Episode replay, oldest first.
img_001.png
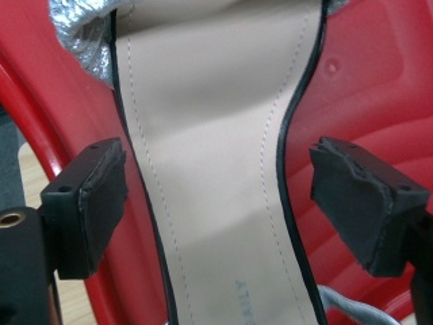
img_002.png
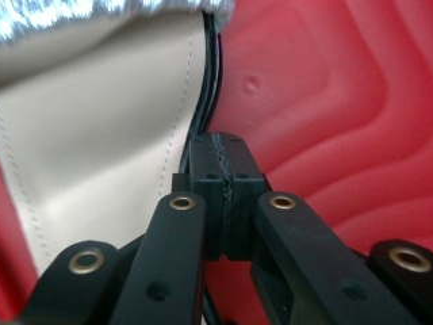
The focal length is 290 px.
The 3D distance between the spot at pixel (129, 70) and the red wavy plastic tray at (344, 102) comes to 8.5 centimetres.
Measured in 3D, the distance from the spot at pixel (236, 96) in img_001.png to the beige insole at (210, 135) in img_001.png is 1.8 centimetres.
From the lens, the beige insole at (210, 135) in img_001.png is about 11.3 centimetres away.
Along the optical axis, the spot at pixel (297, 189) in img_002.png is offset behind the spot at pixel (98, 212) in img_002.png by 2.3 centimetres.
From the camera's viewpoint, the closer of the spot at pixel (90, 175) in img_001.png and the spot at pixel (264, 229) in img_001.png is the spot at pixel (90, 175) in img_001.png.
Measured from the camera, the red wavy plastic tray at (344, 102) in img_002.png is 12.2 centimetres away.
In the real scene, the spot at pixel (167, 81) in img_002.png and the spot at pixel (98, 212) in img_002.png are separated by 5.2 centimetres, point to point.
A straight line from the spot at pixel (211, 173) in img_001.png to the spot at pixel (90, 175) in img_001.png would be 4.8 centimetres long.
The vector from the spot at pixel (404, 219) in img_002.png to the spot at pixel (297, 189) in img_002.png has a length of 5.0 centimetres.
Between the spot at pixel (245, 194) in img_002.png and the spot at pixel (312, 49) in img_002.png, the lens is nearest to the spot at pixel (245, 194) in img_002.png.
